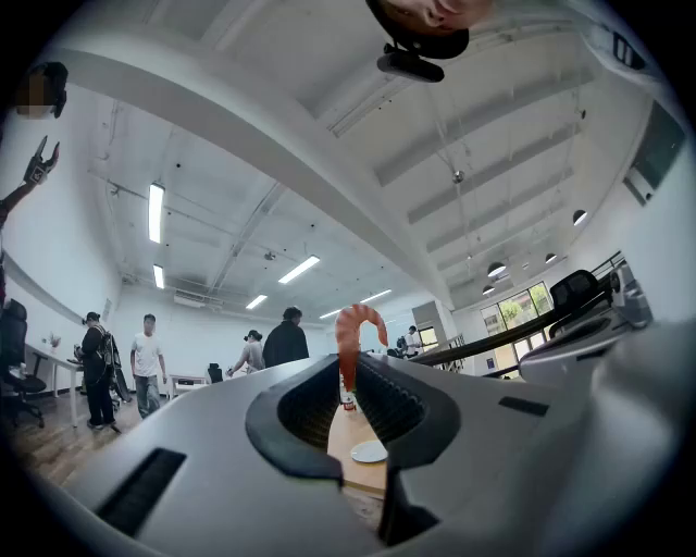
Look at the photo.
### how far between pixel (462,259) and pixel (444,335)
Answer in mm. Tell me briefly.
The Euclidean distance from pixel (462,259) to pixel (444,335) measures 2660 mm.

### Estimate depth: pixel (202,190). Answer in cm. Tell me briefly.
Pixel (202,190) lies at roughly 187.8 cm from the camera.

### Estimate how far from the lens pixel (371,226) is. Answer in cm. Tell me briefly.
The range from the camera to pixel (371,226) is 146.9 cm.

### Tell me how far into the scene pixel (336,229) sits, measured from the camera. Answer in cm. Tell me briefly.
Pixel (336,229) is at a depth of 339.4 cm.

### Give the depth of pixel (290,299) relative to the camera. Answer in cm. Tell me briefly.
Measured from the camera, pixel (290,299) is 638.6 cm away.

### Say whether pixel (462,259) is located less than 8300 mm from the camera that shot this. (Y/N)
Y

